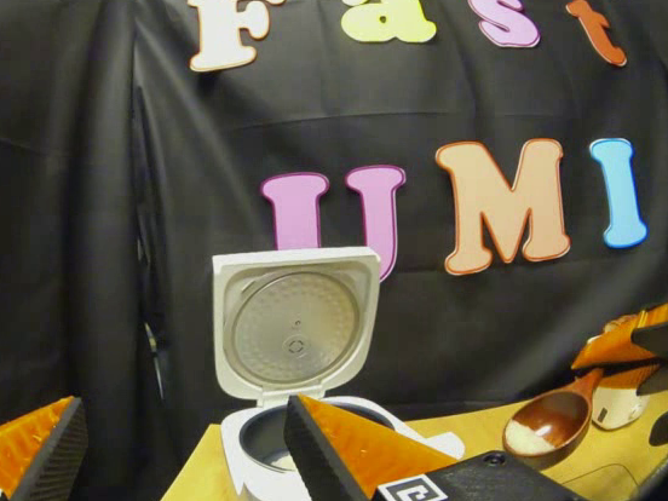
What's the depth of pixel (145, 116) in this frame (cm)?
Approx. 76.8 cm
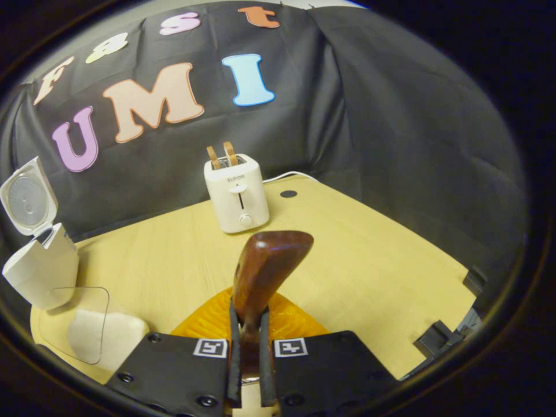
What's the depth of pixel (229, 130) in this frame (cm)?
Approx. 63.1 cm
